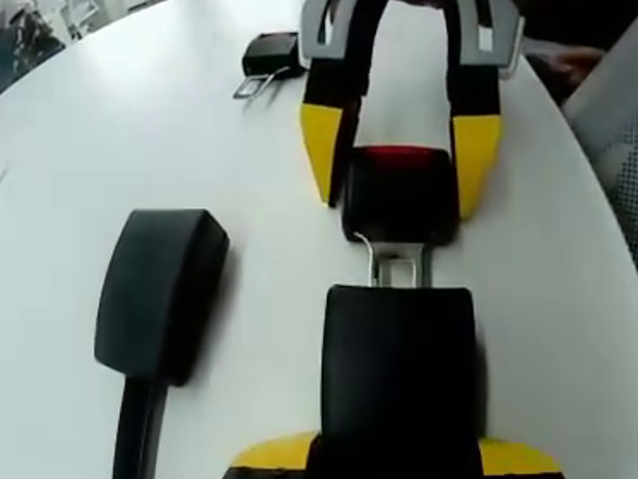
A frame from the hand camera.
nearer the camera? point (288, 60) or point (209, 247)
point (209, 247)
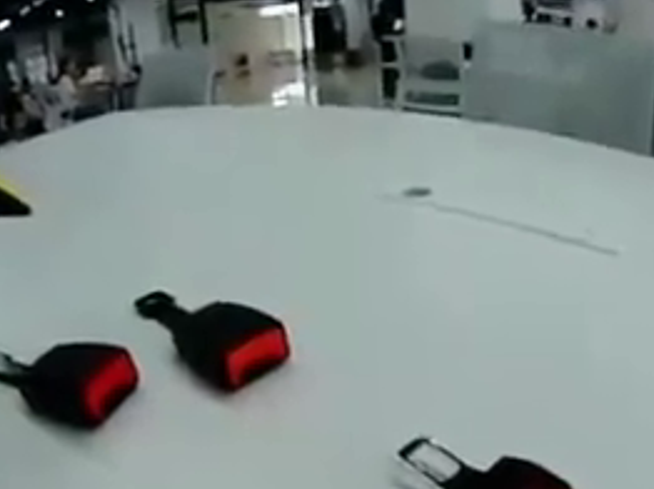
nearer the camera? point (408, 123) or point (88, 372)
point (88, 372)
